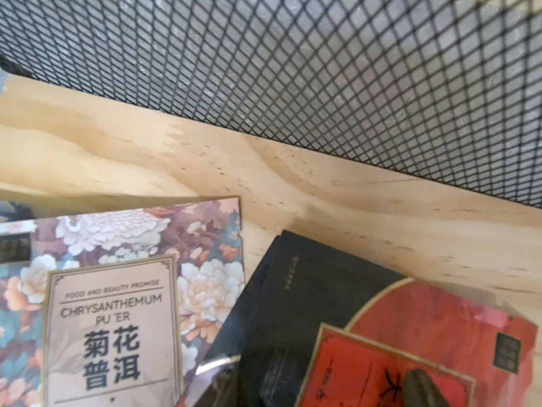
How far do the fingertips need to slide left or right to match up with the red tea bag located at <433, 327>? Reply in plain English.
It's 3.4 centimeters to the right.
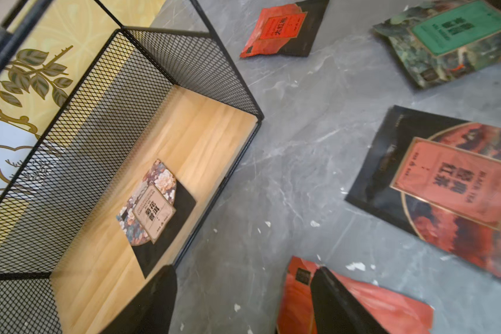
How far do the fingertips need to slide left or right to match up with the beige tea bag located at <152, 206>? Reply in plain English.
It's 9.2 centimeters to the left.
